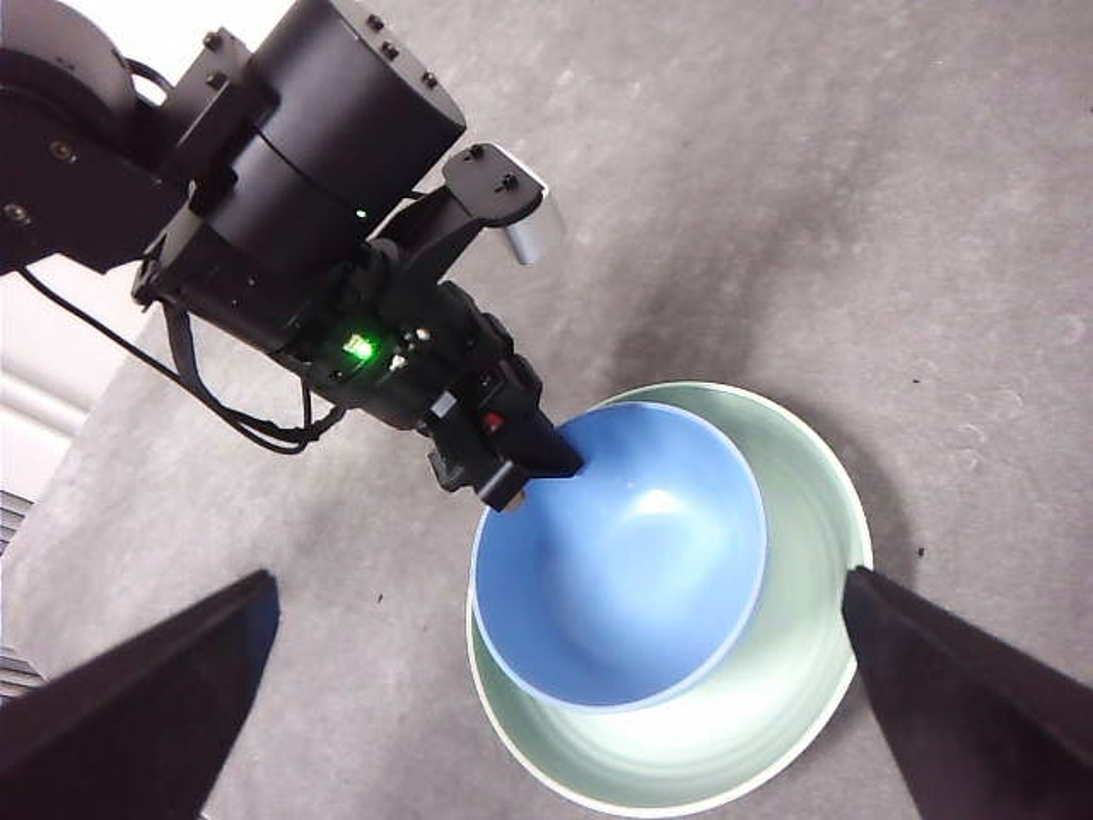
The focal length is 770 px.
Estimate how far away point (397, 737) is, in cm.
41.1
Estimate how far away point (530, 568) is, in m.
0.375
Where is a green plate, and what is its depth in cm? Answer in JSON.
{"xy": [685, 755], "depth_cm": 33.2}
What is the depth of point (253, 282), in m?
0.261
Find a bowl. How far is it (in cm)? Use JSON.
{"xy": [617, 585], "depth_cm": 37.3}
